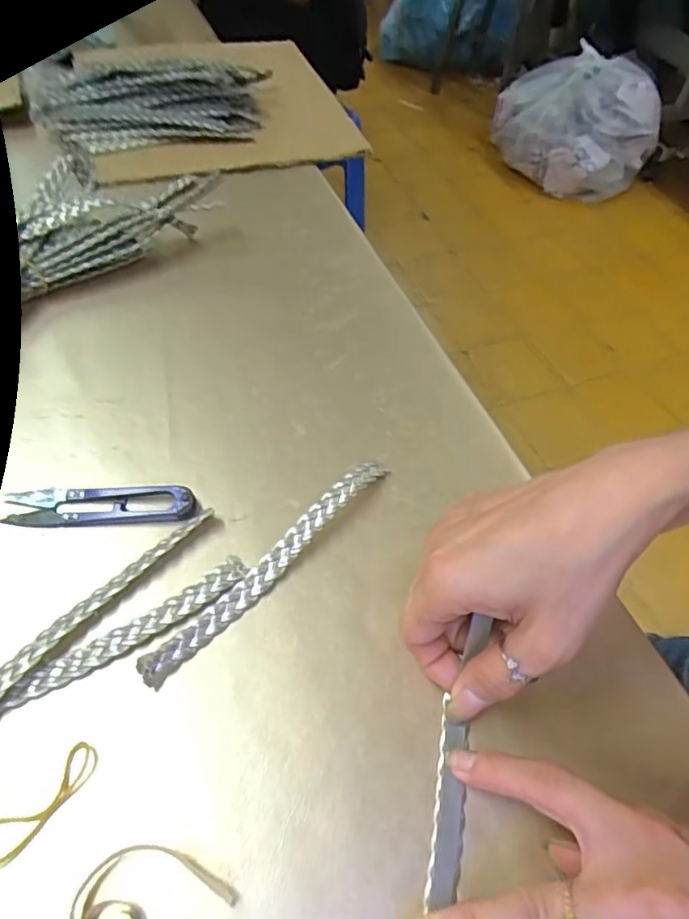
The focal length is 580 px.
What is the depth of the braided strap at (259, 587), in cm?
29.9
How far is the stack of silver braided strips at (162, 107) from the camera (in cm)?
54.7
